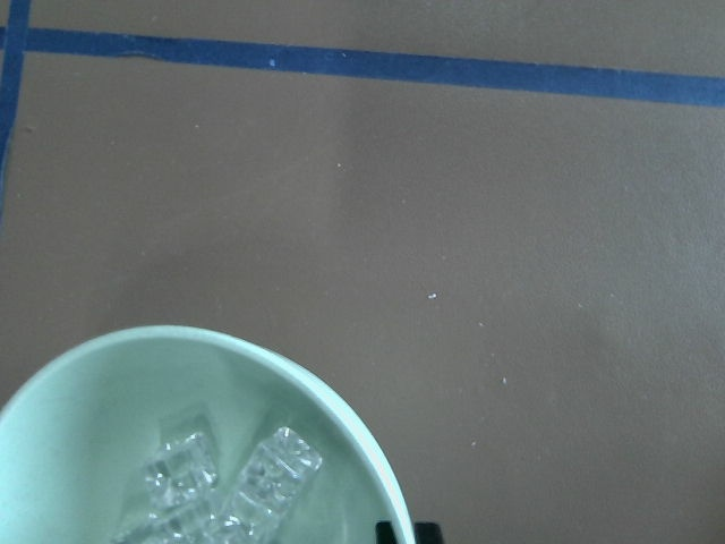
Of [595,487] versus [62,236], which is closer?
[595,487]

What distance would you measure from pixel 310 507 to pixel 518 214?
0.426 feet

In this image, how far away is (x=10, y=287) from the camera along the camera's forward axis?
219 millimetres

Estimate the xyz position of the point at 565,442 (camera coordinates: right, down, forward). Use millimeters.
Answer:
(73, 62, 189)

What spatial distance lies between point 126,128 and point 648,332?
0.214m

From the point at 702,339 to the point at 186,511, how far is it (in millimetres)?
194

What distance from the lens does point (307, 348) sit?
0.661 ft

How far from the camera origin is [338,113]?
20.0 cm

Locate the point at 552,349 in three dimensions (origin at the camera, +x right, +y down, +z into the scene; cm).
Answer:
(6.8, 2.9, 19.0)

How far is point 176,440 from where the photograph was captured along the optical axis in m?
0.191

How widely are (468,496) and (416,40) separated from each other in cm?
17.1

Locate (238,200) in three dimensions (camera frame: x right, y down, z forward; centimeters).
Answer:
(-4.9, -2.8, 20.5)

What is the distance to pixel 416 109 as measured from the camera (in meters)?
0.196

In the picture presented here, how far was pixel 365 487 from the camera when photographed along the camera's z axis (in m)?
0.187

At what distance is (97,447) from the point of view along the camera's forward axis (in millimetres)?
188

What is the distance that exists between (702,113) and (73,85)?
24.2cm

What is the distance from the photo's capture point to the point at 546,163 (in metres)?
0.190

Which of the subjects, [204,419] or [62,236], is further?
[62,236]

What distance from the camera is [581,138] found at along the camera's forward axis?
0.618 feet

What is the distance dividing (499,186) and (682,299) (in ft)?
0.247
